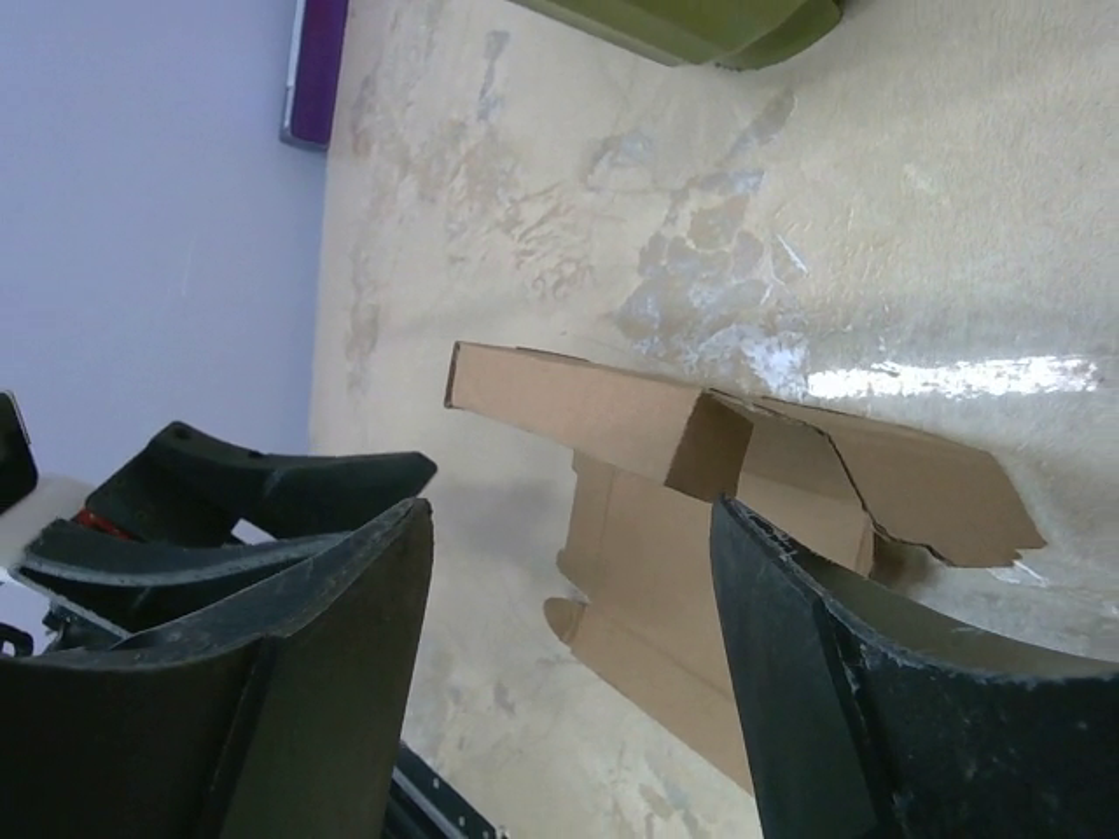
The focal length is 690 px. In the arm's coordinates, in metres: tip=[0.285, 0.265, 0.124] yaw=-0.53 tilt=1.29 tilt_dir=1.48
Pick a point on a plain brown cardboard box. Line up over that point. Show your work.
Plain brown cardboard box: at (647, 506)
Going straight down, the gripper lands at: (859, 525)
Gap right in the image ≈ -0.094 m
Gap up in the image ≈ 0.011 m
Image right, in the arm's axes = (cos(yaw), sin(yaw)) = (cos(-0.53), sin(-0.53)) = (0.863, -0.506)
Image up, in the arm's axes = (-sin(yaw), cos(yaw)) = (0.506, 0.863)
Move = gap right × image right + gap up × image up = -0.094 × (0.863, -0.506) + 0.011 × (0.506, 0.863) = (-0.076, 0.057) m
Goal = tip + move = (0.285, 0.265) + (-0.076, 0.057) = (0.209, 0.322) m
Length of the move = √((-0.076)² + 0.057²) = 0.095 m
Lined up already (within 0.02 m)? 0.095 ≥ 0.02, so no
